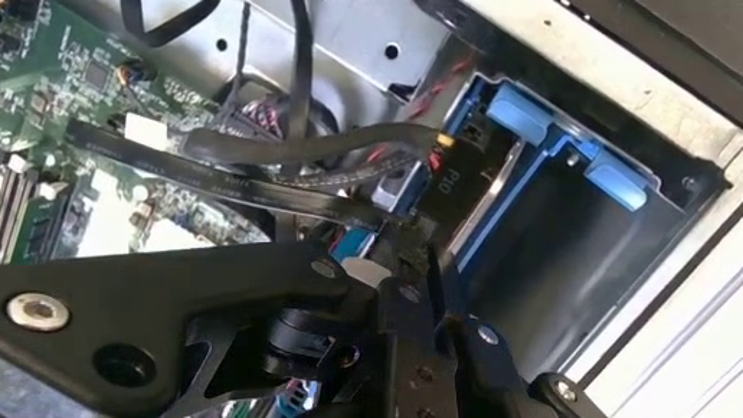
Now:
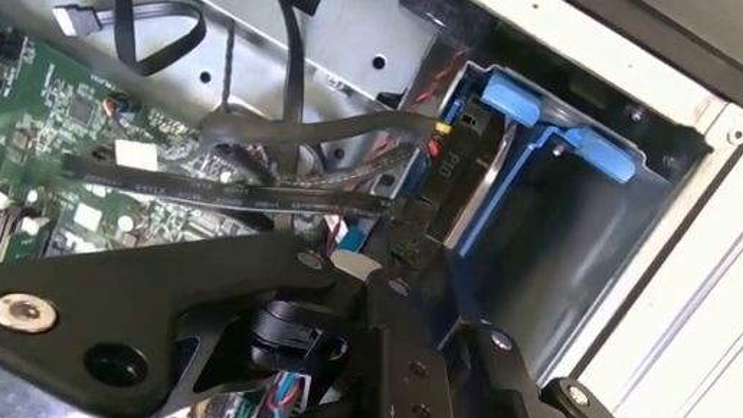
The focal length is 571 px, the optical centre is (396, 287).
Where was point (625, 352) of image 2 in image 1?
[639, 347]
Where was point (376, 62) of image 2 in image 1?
[389, 51]
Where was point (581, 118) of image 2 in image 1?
[593, 138]
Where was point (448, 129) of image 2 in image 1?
[450, 141]
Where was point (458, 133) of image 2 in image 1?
[460, 148]
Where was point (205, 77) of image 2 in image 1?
[221, 44]
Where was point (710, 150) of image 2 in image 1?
[729, 186]
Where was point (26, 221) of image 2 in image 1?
[44, 186]
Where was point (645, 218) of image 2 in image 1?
[656, 244]
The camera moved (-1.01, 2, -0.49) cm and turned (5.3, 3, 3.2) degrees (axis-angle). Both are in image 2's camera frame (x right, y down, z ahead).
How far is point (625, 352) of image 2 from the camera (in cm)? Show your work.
Same point in image 1: (639, 347)
Lens distortion: small
With the camera's turn undone = (639, 347) rotated by (-5.3, -3, -3.2) degrees = (612, 386)
Shift in y = 386 − 352 = 34 px
Pixels from centre = 386 − 287 = 99 px
Depth = (focal length × move down − pixels from centre × move ahead) / shift = (571 × 2 − 99 × (-0.49)) / 34 = (1142 − (-48.51)) / 34 = 1190.51 / 34 = 35.0 cm
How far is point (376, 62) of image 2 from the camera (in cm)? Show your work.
Same point in image 1: (389, 51)
Lens distortion: small
With the camera's turn undone = (389, 51) rotated by (-5.3, -3, -3.2) degrees = (348, 112)
Shift in y = 112 − 62 = 50 px
Pixels from centre = 112 − 287 = -175 px
Depth = (focal length × move down − pixels from centre × move ahead) / shift = (571 × 2 − (-175) × (-0.49)) / 50 = (1142 − 85.75) / 50 = 1056.25 / 50 = 21.1 cm
